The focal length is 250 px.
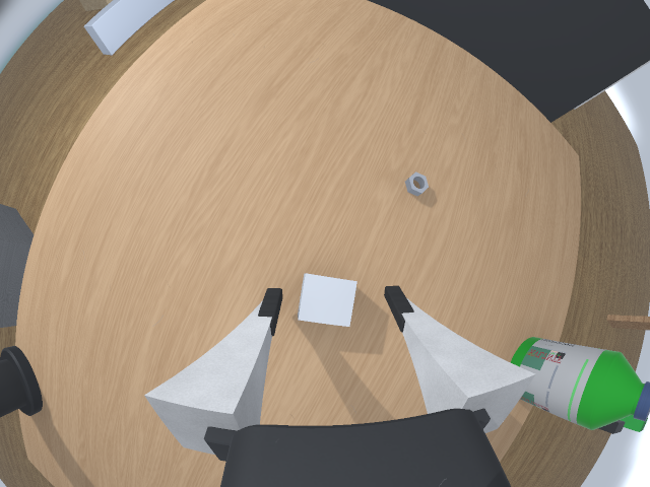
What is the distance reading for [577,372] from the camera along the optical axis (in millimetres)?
111

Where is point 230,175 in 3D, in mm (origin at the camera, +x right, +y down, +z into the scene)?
(-72, -52, 179)

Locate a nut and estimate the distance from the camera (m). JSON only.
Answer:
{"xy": [419, 181], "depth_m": 0.194}

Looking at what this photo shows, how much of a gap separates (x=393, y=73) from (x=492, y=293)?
236 millimetres

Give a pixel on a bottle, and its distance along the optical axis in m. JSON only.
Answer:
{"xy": [565, 372], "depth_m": 0.123}

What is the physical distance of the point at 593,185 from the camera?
110.3 cm

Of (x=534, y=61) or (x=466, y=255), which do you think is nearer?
(x=466, y=255)

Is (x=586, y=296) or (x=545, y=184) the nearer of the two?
(x=545, y=184)

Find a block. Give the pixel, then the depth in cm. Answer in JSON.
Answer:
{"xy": [326, 300], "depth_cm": 15.5}

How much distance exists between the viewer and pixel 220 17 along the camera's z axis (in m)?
0.20

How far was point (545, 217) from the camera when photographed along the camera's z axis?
217 mm

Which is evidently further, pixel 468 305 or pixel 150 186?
pixel 468 305

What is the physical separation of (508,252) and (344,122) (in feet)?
0.65

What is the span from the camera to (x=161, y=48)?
0.607 ft

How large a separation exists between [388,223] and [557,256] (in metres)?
0.23

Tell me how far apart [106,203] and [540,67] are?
66.6cm

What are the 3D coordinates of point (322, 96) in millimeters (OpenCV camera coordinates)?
(-2, -129, 197)

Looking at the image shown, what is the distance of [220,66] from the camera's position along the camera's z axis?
0.19 meters

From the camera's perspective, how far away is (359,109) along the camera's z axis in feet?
0.65

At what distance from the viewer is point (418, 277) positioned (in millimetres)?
187
